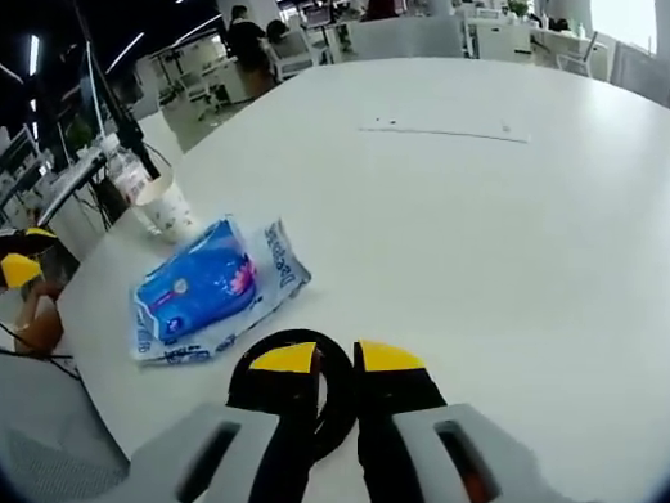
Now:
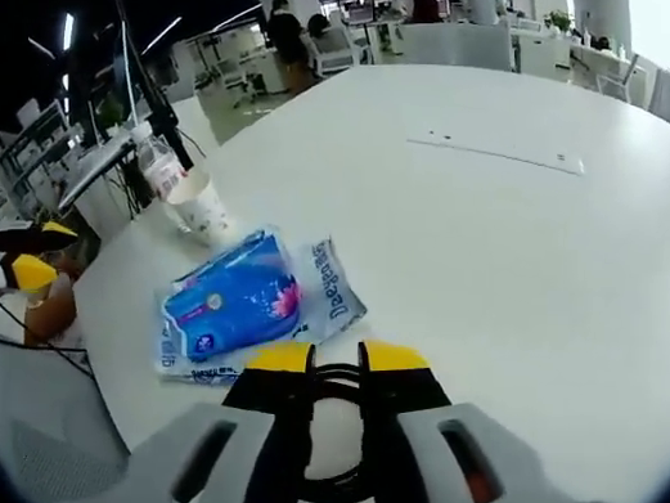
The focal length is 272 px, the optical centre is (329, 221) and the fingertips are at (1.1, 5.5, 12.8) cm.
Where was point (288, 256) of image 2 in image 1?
[242, 238]
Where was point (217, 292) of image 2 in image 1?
[183, 277]
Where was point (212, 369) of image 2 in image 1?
[182, 348]
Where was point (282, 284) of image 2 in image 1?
[238, 264]
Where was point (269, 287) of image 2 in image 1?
[227, 267]
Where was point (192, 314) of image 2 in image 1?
[161, 300]
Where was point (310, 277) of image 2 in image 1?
[263, 255]
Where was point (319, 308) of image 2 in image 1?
[271, 280]
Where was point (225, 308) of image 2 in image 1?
[190, 291]
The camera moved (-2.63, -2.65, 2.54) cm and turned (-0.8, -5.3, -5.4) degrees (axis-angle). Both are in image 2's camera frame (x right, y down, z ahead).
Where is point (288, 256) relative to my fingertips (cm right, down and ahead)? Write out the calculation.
Match in image 1: (242, 238)
Lens distortion: small
With the camera's turn undone = (242, 238) rotated by (0.8, 5.3, 5.4) degrees = (268, 227)
Parallax in y = 227 - 256 = -29 px
Pixels from centre = 227 - 221 = 6 px
Depth = (focal length * move down - pixels from centre * move ahead) / parallax = (272 * (-2.65) - 6 * 2.54) / (-29) = (-720.8 - 15.24) / (-29) = -736.04 / (-29) = 25.4 cm
Right of the camera = (x - centre x) * depth / focal length = (288 - 329) * 25.4 / 272 = -3.8 cm
Down from the camera = (y - centre y) * depth / focal length = (256 - 221) * 25.4 / 272 = 3.3 cm
From the fingertips = (right, down, depth) - fingertips = (-3.8, 3.3, 25.4) - (1.1, 5.5, 12.8) = (-4.9, -2.2, 12.6) cm
If I closed now, would that point be between the fingertips? no
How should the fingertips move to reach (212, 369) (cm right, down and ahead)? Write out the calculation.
Match in image 1: (182, 348)
Lens distortion: too large to triangulate
Depth ≈ 19.9 cm
Right of the camera ≈ -10.3 cm
Down from the camera ≈ 13.2 cm
From the fingertips = (right, down, depth) - fingertips = (-10.3, 13.2, 19.9) - (1.1, 5.5, 12.8) = (-11.4, 7.7, 7.1) cm
If I closed now, would that point be between the fingertips? no
